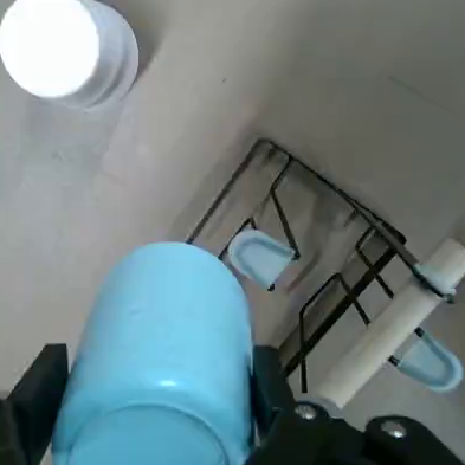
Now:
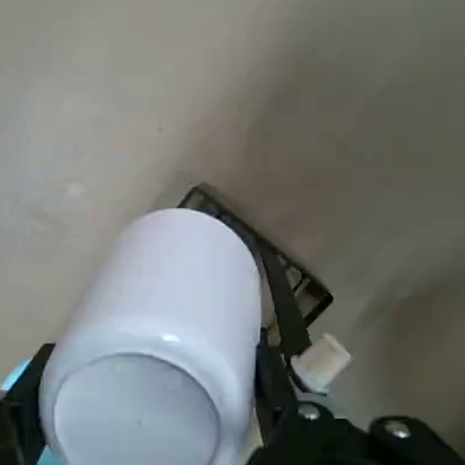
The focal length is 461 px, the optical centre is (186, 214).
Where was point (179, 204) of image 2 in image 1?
[246, 155]
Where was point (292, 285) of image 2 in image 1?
[365, 231]
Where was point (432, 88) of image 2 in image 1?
out of view
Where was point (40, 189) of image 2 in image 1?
[108, 152]
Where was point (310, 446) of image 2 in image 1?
on the gripper
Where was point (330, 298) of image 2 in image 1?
[404, 241]
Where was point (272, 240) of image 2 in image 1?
[342, 187]
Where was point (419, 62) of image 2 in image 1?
out of view
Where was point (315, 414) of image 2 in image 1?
on the gripper
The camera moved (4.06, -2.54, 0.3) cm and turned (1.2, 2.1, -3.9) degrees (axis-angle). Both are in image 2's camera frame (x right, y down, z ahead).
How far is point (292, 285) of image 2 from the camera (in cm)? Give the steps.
Match in image 1: (365, 231)
Lens distortion: small
Without the rotation = (365, 231) rotated by (-1.2, -2.1, 3.9) degrees = (344, 252)
Disparity in x = 344 - 292 = 52 px
Pixels from centre = 344 - 186 = 158 px
Depth = (focal length * move right - pixels from centre * move ahead) / disparity = (461 * 4.06 - 158 * 0.3) / 52 = (1871.66 - 47.4) / 52 = 1824.26 / 52 = 35.1 cm
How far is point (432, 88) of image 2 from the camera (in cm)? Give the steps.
Match in image 1: out of view, so can't triangulate
Estimated depth ≈ 31.6 cm
